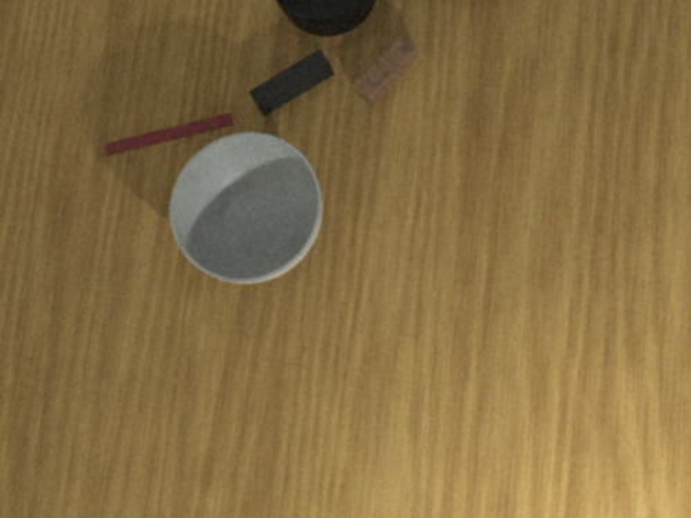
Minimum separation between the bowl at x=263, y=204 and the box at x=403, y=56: 3.5 in
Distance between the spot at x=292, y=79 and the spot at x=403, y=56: 4.1 in
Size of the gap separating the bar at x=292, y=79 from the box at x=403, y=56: 1.1 in
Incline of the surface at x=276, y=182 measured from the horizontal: 42 deg
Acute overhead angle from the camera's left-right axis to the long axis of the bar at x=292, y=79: 30 deg
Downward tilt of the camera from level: 75 deg
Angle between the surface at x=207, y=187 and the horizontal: 56 deg
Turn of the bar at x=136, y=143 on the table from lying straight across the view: 12 deg
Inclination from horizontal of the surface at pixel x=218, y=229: 40 deg
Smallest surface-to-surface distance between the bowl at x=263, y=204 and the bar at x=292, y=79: 1.8 in
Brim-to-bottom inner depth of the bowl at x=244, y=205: 2.4 in
